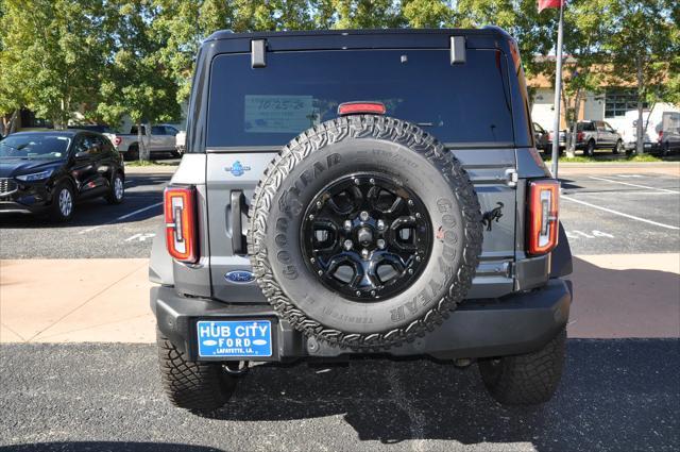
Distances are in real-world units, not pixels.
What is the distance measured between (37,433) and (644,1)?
27.1 meters

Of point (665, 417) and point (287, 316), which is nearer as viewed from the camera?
point (287, 316)

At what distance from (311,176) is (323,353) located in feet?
2.59

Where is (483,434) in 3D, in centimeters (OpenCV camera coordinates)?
(75, 109, 324)

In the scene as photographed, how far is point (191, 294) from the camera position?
2.95 metres

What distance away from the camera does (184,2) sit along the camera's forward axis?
73.7 feet

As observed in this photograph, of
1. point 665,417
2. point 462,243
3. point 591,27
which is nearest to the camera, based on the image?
point 462,243

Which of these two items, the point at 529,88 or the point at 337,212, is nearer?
the point at 337,212

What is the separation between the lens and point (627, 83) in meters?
27.4

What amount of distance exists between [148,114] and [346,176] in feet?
74.3

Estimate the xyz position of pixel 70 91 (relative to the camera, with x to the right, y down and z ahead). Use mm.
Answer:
(-10586, -5262, 24312)

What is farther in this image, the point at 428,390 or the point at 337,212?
the point at 428,390

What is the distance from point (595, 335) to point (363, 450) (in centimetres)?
253

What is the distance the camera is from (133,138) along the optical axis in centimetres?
2852

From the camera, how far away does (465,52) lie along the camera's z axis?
118 inches

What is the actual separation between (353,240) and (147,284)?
4.38 m

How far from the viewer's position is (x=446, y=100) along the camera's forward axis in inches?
118

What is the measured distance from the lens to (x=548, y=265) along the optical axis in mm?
3018

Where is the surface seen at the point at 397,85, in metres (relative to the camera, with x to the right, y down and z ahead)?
(0.28, -0.68, 3.00)

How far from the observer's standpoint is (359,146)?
98.7 inches

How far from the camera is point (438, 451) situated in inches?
120

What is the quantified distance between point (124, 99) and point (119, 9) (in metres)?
3.74

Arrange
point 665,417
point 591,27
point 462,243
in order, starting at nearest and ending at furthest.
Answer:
point 462,243
point 665,417
point 591,27
